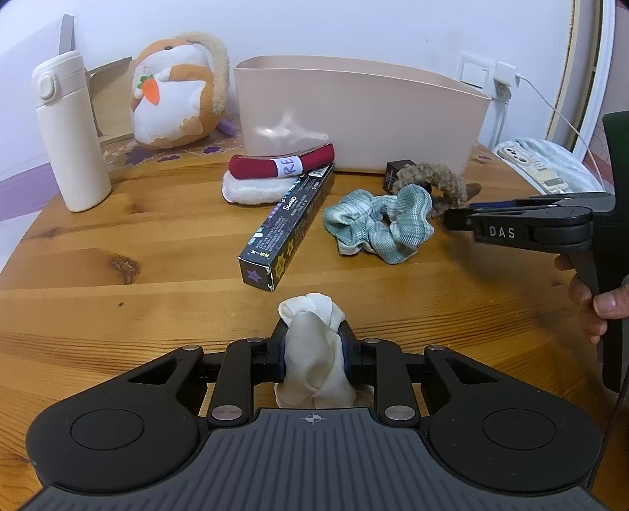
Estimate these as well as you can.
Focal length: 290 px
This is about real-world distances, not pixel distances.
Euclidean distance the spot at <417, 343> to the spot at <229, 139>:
36.8 cm
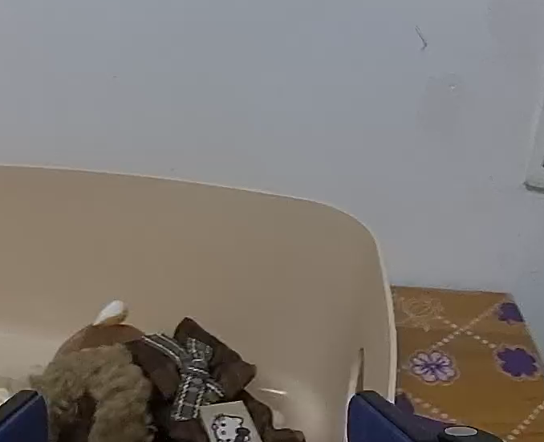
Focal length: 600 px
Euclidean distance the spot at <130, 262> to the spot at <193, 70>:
13.4 cm
